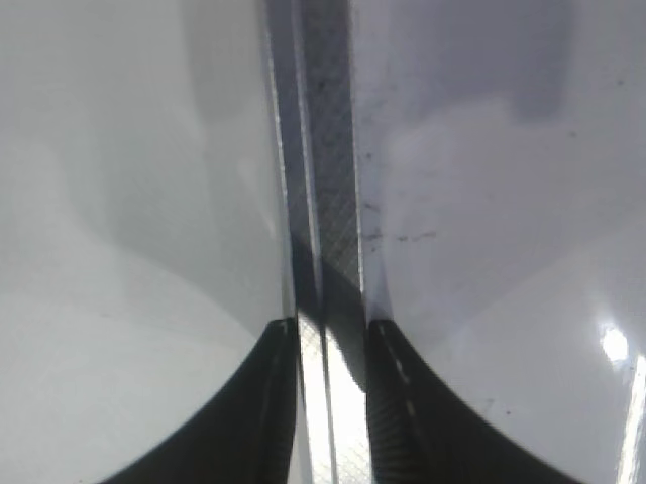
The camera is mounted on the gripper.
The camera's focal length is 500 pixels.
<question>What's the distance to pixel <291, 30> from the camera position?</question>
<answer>~4.0 inches.</answer>
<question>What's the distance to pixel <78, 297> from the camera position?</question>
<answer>~4.6 inches.</answer>
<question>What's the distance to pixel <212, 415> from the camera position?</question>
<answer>~3.1 inches.</answer>
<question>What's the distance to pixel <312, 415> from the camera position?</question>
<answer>~5.2 inches.</answer>
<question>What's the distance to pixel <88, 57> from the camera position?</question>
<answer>~3.9 inches.</answer>
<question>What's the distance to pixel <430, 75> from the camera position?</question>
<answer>~4.2 inches.</answer>
